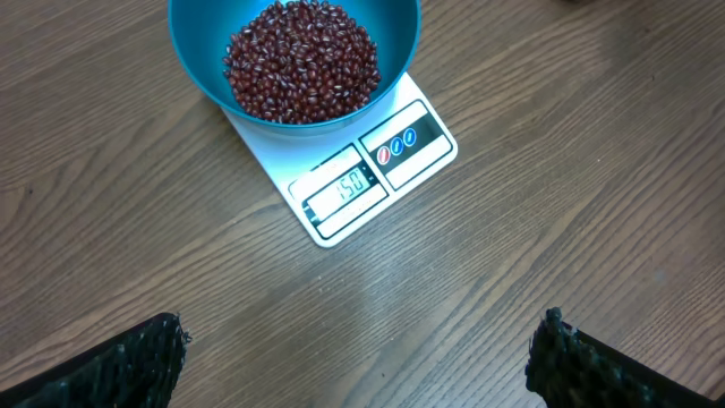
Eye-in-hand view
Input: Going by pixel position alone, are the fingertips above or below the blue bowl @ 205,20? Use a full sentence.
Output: The fingertips appear below the blue bowl @ 205,20 in the image.
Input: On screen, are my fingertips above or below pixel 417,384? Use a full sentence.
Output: In the image, the fingertips are above pixel 417,384.
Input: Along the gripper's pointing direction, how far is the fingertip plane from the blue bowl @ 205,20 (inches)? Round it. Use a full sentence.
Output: Looking down the gripper's axis, the fingertips are behind the blue bowl @ 205,20 by 9 inches.
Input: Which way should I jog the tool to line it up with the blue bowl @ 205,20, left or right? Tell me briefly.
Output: The blue bowl @ 205,20 is positioned to the gripper's left.
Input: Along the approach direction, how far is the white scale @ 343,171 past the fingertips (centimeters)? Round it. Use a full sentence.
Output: Depth-wise, along the approach, the white scale @ 343,171 lies in front of the fingers by 22 centimeters.
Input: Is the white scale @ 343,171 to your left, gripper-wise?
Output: yes
